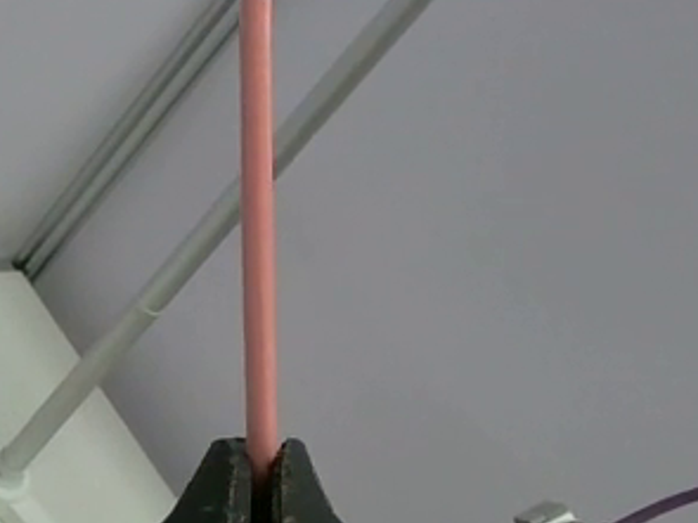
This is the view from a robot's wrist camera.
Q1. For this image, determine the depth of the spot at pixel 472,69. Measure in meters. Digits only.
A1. 0.874

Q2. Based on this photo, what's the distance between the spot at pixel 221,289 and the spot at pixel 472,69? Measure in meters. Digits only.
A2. 0.339

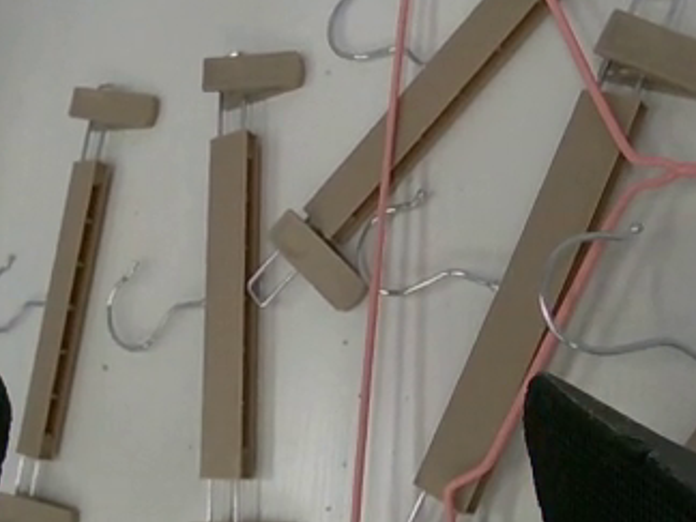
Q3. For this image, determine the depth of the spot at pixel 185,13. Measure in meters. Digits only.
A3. 0.525

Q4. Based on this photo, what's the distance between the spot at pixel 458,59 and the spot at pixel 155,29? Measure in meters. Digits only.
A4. 0.225

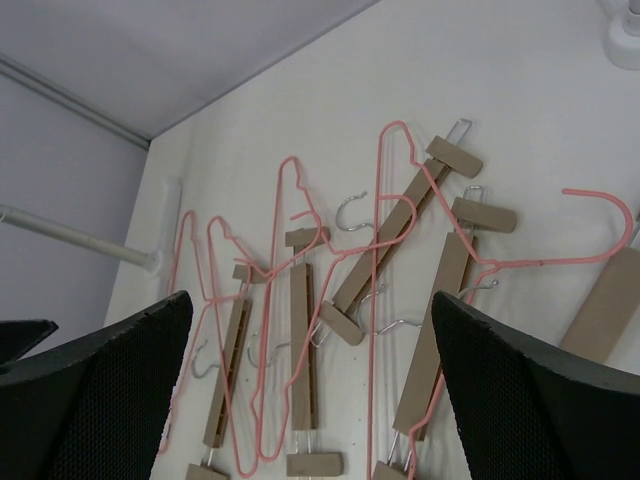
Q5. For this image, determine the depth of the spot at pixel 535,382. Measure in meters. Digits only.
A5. 0.078

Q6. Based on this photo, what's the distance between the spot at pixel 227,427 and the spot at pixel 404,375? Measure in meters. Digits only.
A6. 0.255

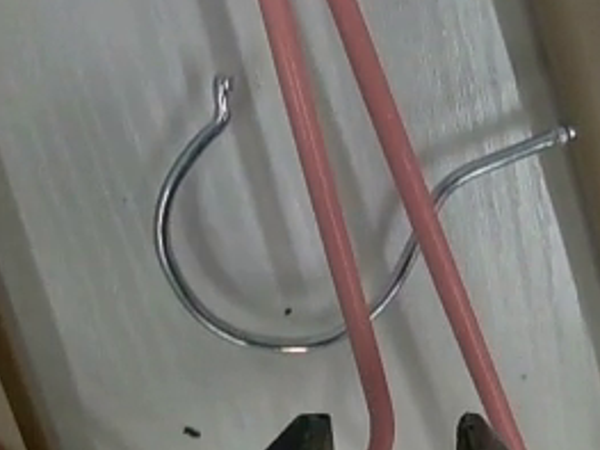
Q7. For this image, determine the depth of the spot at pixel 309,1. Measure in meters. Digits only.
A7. 0.159

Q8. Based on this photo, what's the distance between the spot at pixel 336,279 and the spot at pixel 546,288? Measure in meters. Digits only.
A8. 0.045

